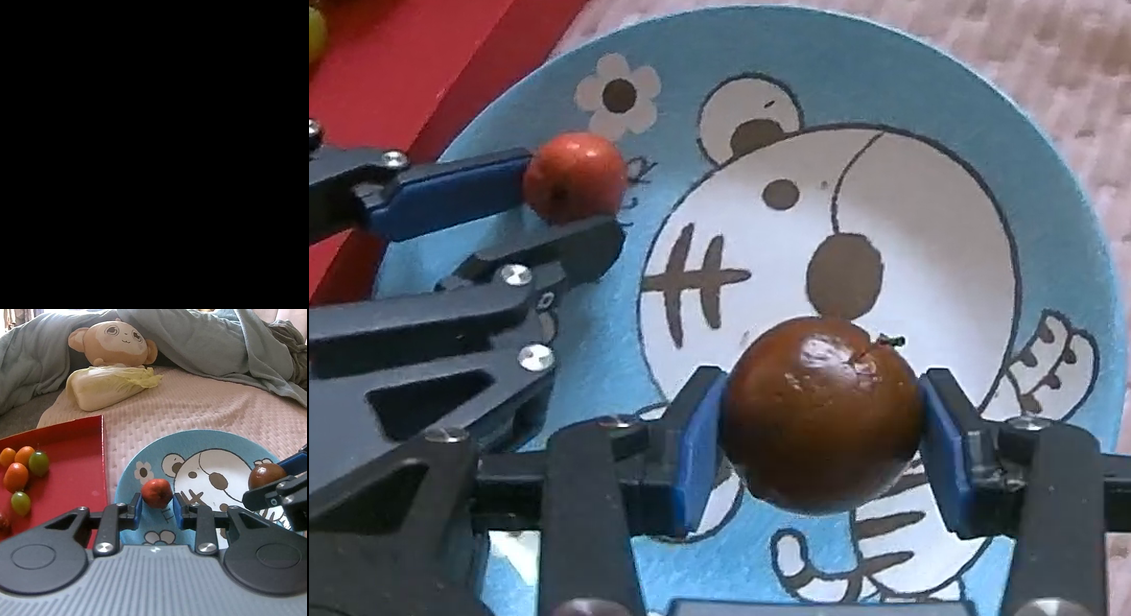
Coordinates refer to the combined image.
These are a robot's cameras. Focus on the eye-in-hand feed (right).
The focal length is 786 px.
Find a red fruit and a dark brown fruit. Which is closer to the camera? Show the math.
Red fruit: at (573, 175), depth: about 20.4 cm
Dark brown fruit: at (822, 428), depth: about 12.4 cm
Comparison: 12.4 < 20.4
Closer to the camera: dark brown fruit
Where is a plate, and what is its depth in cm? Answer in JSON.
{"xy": [1057, 199], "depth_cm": 20.4}
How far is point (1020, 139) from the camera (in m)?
0.211
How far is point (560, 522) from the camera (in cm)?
7.2
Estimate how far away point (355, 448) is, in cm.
10.8
